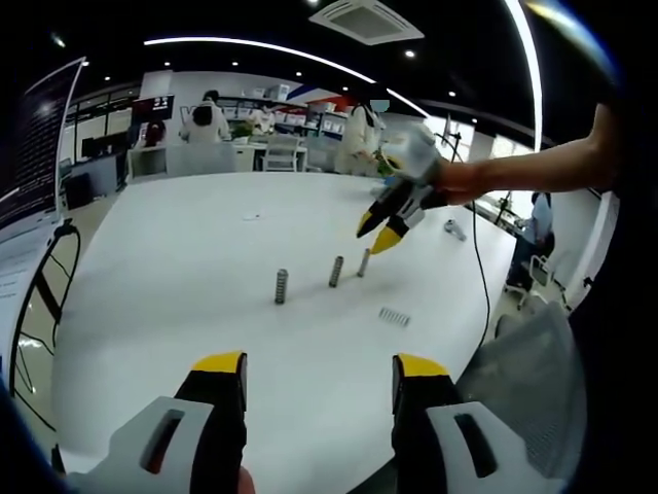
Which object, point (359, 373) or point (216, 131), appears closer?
point (359, 373)

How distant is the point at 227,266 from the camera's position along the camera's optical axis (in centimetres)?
37.2

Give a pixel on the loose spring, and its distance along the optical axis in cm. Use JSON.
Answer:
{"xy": [393, 318], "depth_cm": 33.7}

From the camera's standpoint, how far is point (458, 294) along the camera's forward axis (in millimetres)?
431

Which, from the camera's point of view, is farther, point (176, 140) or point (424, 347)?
point (176, 140)

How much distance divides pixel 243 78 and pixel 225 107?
0.90m

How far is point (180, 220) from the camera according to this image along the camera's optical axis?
1.582 ft

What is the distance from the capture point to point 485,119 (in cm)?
348.3

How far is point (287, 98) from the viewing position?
4539 millimetres

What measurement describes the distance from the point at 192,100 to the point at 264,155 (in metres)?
3.32

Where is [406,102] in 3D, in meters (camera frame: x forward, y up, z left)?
(4.489, 4.161, -2.254)

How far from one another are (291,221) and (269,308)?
329 millimetres

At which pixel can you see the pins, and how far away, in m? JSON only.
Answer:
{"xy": [336, 270], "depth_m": 0.363}

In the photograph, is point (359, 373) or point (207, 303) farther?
point (207, 303)

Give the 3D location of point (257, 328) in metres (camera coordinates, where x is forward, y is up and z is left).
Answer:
(0.272, -0.097, 0.088)

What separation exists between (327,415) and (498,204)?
14.956 feet

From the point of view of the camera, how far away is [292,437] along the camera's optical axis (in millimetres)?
158

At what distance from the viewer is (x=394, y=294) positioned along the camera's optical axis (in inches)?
15.49

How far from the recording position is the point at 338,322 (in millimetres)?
311
